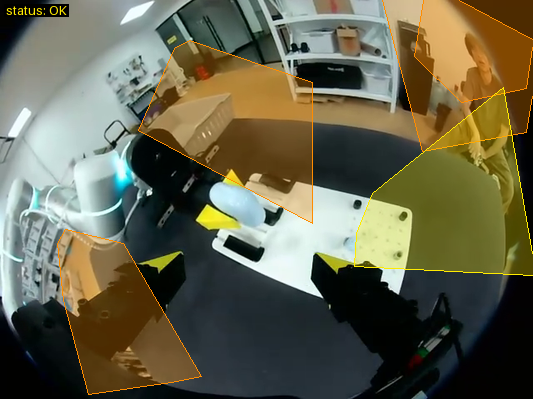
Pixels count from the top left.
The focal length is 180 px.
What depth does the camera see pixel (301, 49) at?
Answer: 129.6 cm
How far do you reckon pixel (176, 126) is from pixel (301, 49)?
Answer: 158.7 cm
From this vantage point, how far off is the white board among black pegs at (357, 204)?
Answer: 22.8 cm
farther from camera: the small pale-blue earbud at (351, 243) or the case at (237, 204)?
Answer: the small pale-blue earbud
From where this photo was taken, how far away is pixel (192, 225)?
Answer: 33.0 cm
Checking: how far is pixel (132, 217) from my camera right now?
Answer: 42.0 cm
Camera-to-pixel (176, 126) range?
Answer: 63.3 cm
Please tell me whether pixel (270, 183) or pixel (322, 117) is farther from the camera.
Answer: pixel (322, 117)
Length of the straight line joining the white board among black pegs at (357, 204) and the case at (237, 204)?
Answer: 18.2 cm
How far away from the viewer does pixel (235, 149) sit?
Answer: 41.4 cm
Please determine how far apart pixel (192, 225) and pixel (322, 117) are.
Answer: 164.4 cm
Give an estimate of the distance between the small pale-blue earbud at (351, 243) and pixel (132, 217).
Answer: 53.0 cm
